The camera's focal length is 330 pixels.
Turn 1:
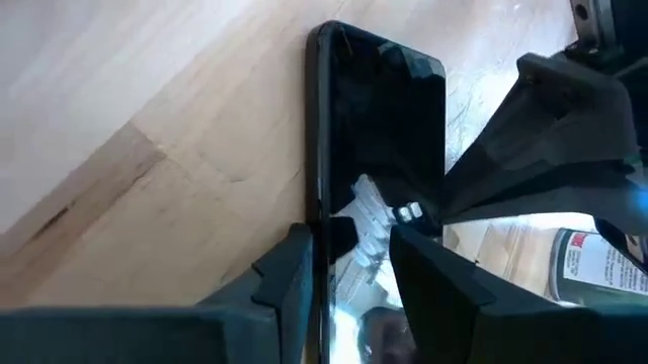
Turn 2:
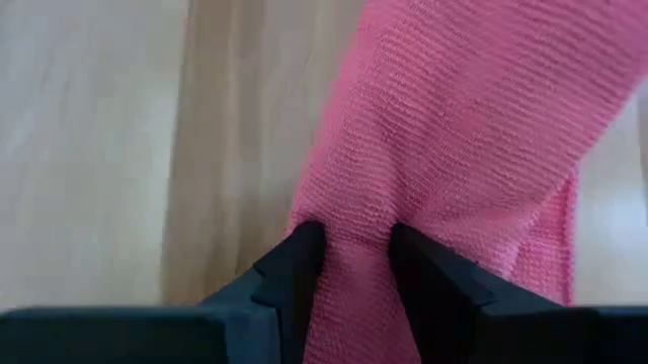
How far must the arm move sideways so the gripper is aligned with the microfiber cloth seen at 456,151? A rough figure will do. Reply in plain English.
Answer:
For the microfiber cloth seen at 456,151: 26 mm to the right.
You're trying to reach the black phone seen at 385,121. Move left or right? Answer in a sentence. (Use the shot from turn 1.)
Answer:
Pretty sure it's right.
